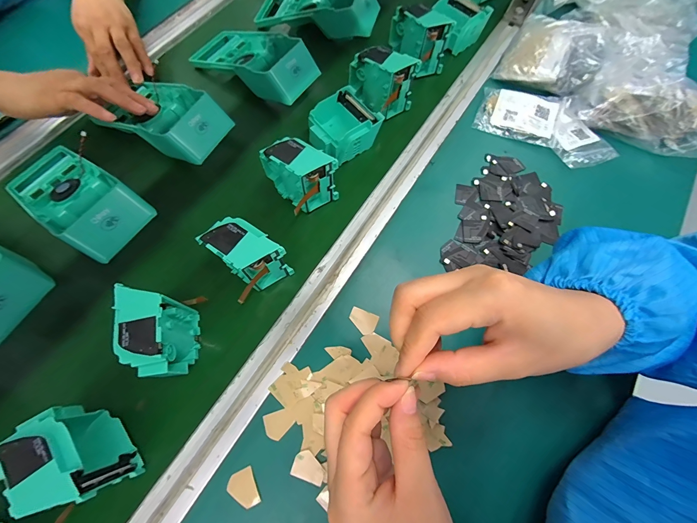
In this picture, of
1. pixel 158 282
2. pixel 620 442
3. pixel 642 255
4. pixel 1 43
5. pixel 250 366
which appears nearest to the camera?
pixel 642 255

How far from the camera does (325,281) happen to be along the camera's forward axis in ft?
1.102

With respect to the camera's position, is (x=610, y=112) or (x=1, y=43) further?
(x=1, y=43)

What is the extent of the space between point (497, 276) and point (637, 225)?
0.549 metres

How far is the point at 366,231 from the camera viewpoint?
358mm

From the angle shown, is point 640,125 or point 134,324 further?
point 640,125

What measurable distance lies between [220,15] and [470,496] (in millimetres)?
740

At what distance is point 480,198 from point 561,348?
10.10 inches

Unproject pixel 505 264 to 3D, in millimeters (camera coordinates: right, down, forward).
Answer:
(179, 3, 346)

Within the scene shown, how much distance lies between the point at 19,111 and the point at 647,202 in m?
0.844

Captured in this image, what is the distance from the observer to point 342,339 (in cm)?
31.4

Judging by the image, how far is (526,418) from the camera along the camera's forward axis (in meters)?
0.283

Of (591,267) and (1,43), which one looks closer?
(591,267)

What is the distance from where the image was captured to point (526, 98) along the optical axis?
411mm

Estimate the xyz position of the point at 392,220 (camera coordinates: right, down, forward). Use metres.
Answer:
(0.053, -0.050, 0.369)

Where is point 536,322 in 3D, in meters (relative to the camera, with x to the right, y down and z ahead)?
(0.096, 0.031, 0.155)

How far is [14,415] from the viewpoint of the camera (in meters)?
0.292

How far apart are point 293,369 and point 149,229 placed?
10.08 inches

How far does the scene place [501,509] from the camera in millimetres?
273

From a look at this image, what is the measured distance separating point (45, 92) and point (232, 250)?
28.6cm

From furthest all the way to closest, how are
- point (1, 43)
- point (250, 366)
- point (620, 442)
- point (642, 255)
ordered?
point (1, 43), point (250, 366), point (620, 442), point (642, 255)

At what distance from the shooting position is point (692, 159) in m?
0.392

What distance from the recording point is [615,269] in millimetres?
206
